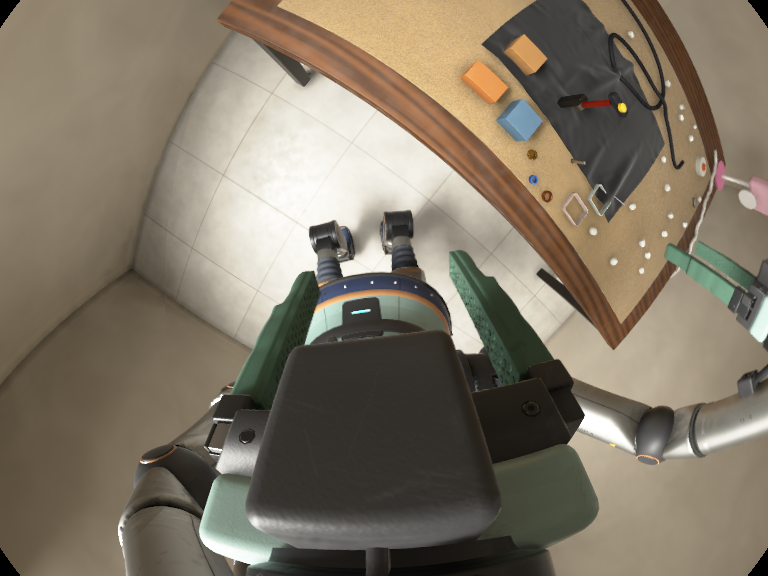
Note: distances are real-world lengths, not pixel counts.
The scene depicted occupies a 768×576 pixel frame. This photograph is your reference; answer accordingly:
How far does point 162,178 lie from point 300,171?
2.909ft

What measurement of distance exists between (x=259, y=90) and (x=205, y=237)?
87.6 centimetres

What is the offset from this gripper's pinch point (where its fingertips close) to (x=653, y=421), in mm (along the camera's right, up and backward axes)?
(370, -192, -54)

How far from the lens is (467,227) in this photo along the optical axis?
1486 millimetres

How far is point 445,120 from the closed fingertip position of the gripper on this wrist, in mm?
605

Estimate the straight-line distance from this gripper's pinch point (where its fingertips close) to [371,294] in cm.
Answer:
38.2

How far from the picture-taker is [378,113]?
118.6 cm

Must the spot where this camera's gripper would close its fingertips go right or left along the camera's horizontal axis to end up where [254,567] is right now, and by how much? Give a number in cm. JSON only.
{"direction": "left", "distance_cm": 2.1}

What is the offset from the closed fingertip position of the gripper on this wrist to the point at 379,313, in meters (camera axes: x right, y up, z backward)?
(-0.008, -0.056, -0.343)

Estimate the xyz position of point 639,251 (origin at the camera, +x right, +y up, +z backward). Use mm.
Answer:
(1030, 147, -787)

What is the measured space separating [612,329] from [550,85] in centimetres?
104.3

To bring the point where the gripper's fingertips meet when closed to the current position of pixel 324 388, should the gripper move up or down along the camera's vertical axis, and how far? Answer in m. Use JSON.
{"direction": "down", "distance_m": 0.025}

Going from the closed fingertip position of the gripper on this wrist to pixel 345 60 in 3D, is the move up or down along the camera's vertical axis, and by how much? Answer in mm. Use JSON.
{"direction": "up", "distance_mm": 533}

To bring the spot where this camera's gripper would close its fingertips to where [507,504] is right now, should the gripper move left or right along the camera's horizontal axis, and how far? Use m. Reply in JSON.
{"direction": "right", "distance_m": 0.022}

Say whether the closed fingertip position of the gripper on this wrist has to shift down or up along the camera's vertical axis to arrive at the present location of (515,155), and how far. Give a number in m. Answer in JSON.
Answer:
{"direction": "up", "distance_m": 0.343}

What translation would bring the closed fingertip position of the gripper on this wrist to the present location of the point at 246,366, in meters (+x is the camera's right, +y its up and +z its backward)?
(-0.051, -0.039, 0.074)

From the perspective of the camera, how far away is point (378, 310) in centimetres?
51.8

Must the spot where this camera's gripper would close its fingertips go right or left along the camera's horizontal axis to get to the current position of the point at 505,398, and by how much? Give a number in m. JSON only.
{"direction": "right", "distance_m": 0.029}

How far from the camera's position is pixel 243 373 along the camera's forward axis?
91 mm

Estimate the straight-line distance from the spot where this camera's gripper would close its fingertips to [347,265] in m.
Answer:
1.392
